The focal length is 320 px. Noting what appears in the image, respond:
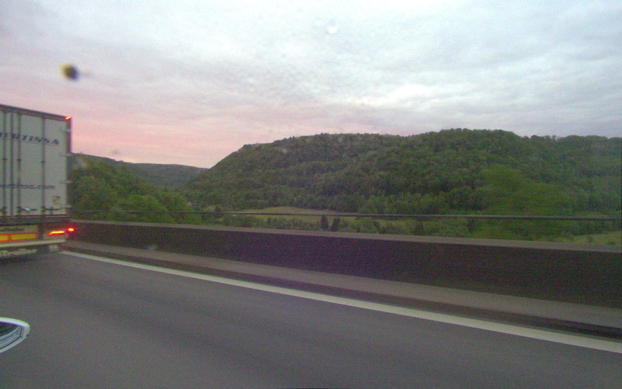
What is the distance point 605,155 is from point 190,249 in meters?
27.8

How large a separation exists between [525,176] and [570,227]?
216 inches

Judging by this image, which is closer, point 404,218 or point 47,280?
point 404,218

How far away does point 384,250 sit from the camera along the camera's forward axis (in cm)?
556

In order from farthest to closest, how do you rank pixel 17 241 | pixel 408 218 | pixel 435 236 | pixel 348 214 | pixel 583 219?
pixel 17 241 > pixel 348 214 > pixel 408 218 > pixel 435 236 > pixel 583 219

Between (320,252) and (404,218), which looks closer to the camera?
(404,218)

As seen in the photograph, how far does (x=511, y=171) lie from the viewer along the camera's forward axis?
29.6 metres

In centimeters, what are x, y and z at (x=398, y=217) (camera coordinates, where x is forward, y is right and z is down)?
(557, 152, 29)

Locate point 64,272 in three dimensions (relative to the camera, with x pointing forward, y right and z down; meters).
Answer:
(7.18, -5.58, 1.56)

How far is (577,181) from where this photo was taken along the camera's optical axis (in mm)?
24125

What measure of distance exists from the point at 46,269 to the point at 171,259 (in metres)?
2.98

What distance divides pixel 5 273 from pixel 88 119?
4.17 metres

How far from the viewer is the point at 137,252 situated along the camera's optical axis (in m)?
9.10

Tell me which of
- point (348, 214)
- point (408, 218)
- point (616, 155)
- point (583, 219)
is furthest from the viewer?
point (616, 155)

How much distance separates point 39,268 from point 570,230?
123 feet

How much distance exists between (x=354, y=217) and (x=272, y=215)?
6.57 feet

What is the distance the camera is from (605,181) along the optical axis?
21.9 m

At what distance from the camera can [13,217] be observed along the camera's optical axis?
7666mm

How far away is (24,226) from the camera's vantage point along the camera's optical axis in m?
9.75

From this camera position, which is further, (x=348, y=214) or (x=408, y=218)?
(x=348, y=214)

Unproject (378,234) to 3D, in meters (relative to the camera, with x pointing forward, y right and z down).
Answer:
(6.07, 1.28, 0.62)

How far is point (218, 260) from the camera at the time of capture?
768 cm

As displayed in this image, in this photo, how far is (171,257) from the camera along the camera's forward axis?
819cm
